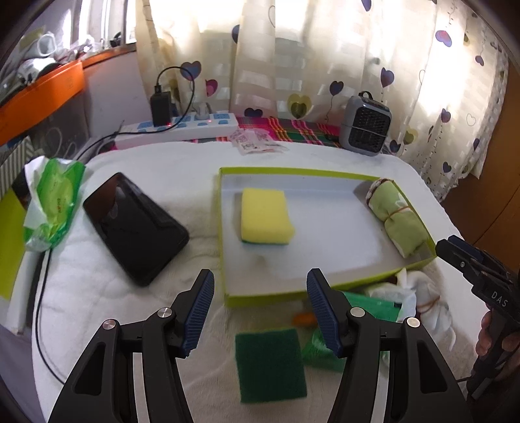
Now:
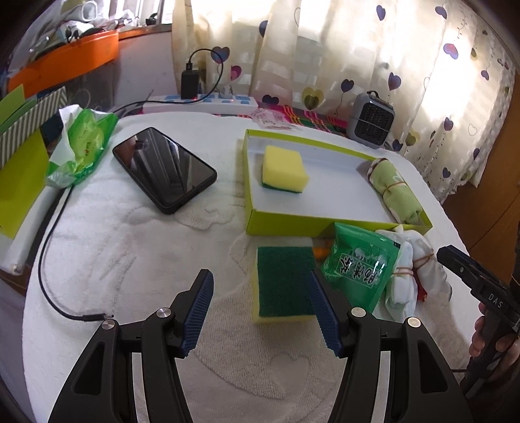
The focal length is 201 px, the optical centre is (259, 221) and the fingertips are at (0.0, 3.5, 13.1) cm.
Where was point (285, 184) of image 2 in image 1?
[268, 239]
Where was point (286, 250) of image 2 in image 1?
[265, 337]
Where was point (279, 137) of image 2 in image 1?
[260, 170]
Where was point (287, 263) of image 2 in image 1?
[267, 352]
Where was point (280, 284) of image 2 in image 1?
[261, 374]
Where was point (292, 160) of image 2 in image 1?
[275, 206]
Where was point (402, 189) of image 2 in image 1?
[406, 217]
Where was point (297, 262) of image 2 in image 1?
[278, 349]
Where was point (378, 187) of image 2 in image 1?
[378, 214]
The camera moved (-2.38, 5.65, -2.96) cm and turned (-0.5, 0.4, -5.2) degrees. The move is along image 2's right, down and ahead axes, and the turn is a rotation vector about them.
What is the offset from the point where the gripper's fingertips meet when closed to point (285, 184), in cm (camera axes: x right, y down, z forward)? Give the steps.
Match in image 1: (268, 239)
Lens distortion: small
With the camera's turn undone = (268, 239) rotated by (0.5, -0.4, 5.2) degrees = (265, 238)
Shift in y = 238 - 184 = 54 px
Pixels from centre = 238 - 221 = 17 px
Depth = (focal length * move down - pixels from centre * move ahead) / shift = (201 * 5.65 - 17 * (-2.96)) / 54 = (1135.65 - (-50.32)) / 54 = 1185.97 / 54 = 22.0 cm
Right of the camera = (x - centre x) * depth / focal length = (285 - 259) * 22.0 / 201 = 2.8 cm
Down from the camera = (y - centre y) * depth / focal length = (184 - 221) * 22.0 / 201 = -4.0 cm
Offset = (right, down, depth) - fingertips = (2.8, -4.0, 22.0) - (0.0, 3.5, 13.1) = (2.8, -7.5, 8.9) cm
Between the fingers? no
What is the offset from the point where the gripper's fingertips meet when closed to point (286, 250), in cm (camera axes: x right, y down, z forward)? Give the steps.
Match in image 1: (265, 337)
Lens distortion: too large to triangulate
Depth by eye ~ 15.3 cm
Right of the camera = (x - centre x) * depth / focal length = (286 - 259) * 15.3 / 201 = 2.1 cm
Down from the camera = (y - centre y) * depth / focal length = (250 - 221) * 15.3 / 201 = 2.2 cm
Offset = (right, down, depth) - fingertips = (2.1, 2.2, 15.3) - (0.0, 3.5, 13.1) = (2.1, -1.3, 2.2) cm
Between the fingers? no
